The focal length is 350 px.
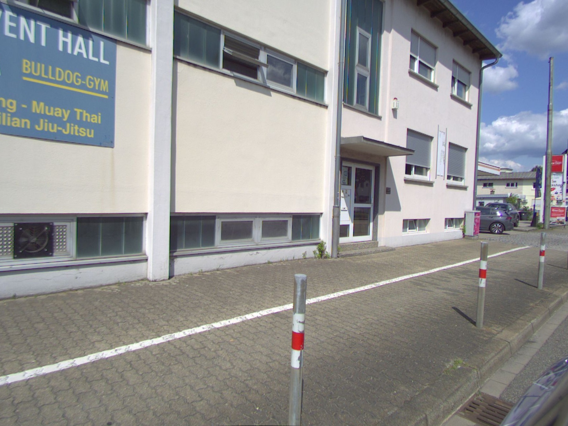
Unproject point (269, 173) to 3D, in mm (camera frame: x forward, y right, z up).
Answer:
(7117, -304, 762)

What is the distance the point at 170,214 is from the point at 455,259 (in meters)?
7.09

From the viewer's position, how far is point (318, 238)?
839 cm

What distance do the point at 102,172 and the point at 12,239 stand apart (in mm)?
1361

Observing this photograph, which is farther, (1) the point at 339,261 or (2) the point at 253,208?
(1) the point at 339,261

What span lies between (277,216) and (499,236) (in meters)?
13.2

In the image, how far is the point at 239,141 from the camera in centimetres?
656

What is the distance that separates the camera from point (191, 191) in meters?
5.89

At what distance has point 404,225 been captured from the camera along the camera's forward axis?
11.5m

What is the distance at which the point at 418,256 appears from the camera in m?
9.17

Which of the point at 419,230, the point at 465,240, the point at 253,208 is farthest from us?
the point at 465,240

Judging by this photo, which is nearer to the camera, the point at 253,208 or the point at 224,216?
the point at 224,216

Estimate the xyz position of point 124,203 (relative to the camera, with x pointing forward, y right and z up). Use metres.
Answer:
(5.09, -2.37, 0.14)

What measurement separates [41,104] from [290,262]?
4.96 meters

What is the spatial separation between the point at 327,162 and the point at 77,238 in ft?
18.1

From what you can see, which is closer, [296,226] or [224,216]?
[224,216]

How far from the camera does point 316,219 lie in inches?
331

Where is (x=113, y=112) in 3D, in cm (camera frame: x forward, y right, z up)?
(491, -245, 139)

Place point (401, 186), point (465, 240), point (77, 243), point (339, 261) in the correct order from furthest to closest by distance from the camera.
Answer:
1. point (465, 240)
2. point (401, 186)
3. point (339, 261)
4. point (77, 243)

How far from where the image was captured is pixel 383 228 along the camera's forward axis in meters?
10.4

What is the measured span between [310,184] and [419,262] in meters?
3.02

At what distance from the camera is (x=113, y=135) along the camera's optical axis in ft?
16.1

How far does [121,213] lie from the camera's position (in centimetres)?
512
